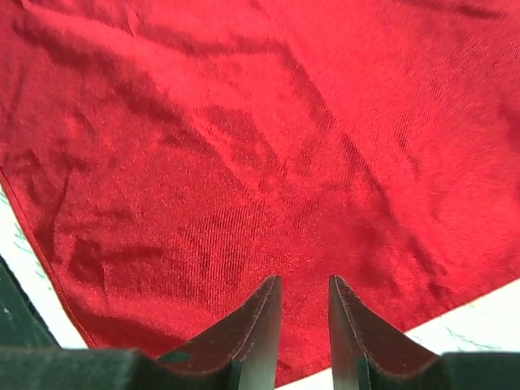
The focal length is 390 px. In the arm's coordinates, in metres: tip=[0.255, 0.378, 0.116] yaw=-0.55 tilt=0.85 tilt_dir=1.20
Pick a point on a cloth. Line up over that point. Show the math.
Cloth: at (418, 147)
Going straight down, the gripper lands at: (336, 260)
Gap right in the picture ~ 0.048 m
Gap up in the picture ~ 0.068 m
Picture right, in the arm's axes = (cos(yaw), sin(yaw)) = (cos(-0.55), sin(-0.55)) = (0.853, -0.523)
Picture up, in the arm's axes = (-sin(yaw), cos(yaw)) = (0.523, 0.853)
Move = gap right * picture right + gap up * picture up = 0.048 * (0.853, -0.523) + 0.068 * (0.523, 0.853) = (0.077, 0.033) m
Goal = tip + move = (0.255, 0.378) + (0.077, 0.033) = (0.332, 0.411) m
Distance to move = sqrt(0.077**2 + 0.033**2) = 0.084 m
Lined up to begin with (within 0.02 m)? 0.084 >= 0.02, so no
